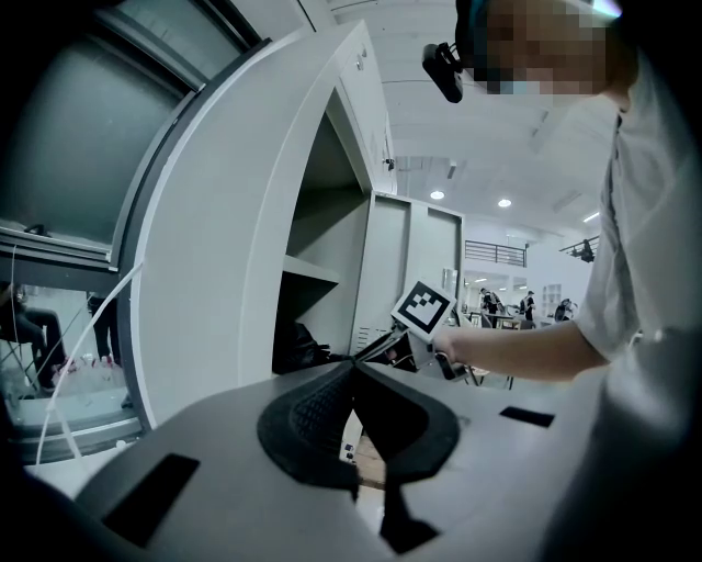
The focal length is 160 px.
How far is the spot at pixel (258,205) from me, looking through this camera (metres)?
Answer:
around 0.088m
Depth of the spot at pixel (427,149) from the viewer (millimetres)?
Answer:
around 1524mm
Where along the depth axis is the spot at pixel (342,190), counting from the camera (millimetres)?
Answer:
around 402mm
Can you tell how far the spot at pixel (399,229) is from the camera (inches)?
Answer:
around 14.6in
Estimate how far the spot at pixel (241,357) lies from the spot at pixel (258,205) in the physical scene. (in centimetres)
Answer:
around 9.3cm
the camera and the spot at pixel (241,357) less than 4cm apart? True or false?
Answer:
false
